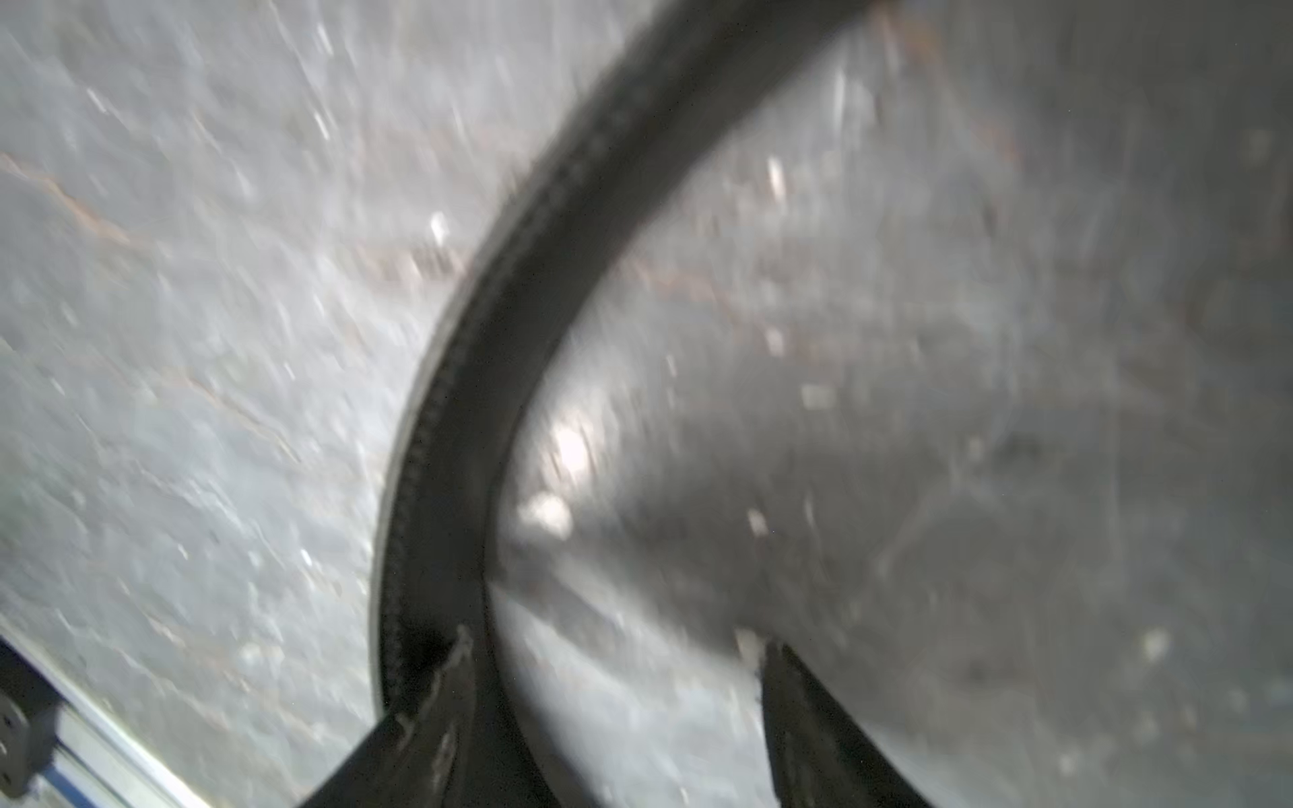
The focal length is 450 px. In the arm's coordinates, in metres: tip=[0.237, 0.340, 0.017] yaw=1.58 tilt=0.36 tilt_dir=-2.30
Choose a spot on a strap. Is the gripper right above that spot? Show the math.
Strap: at (489, 364)
Spot straight below the gripper: (640, 636)
Gap right in the image ≈ -0.030 m
Gap up in the image ≈ 0.057 m
Image right, in the arm's axes = (cos(yaw), sin(yaw)) = (cos(1.58), sin(1.58)) = (-0.009, 1.000)
Image up, in the arm's axes = (-sin(yaw), cos(yaw)) = (-1.000, -0.009)
Move = gap right × image right + gap up × image up = -0.030 × (-0.009, 1.000) + 0.057 × (-1.000, -0.009) = (-0.057, -0.031) m
New position = tip + move = (0.237, 0.340) + (-0.057, -0.031) = (0.180, 0.309) m
Distance to move = √((-0.057)² + (-0.031)²) = 0.065 m
Lined up (within 0.02 m)? 0.065 ≥ 0.02, so no
